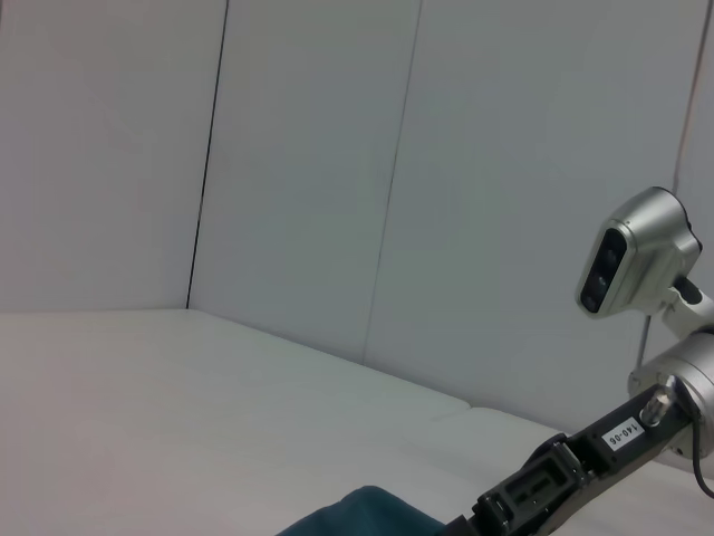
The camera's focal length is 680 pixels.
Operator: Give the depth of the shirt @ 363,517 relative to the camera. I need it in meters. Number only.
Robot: 0.491
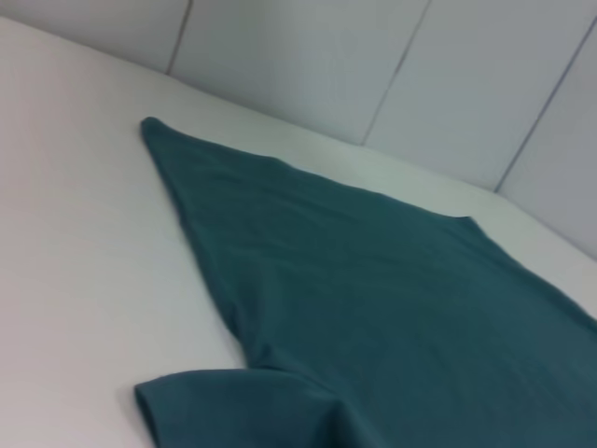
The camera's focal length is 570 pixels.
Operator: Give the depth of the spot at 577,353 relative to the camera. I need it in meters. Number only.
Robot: 0.585
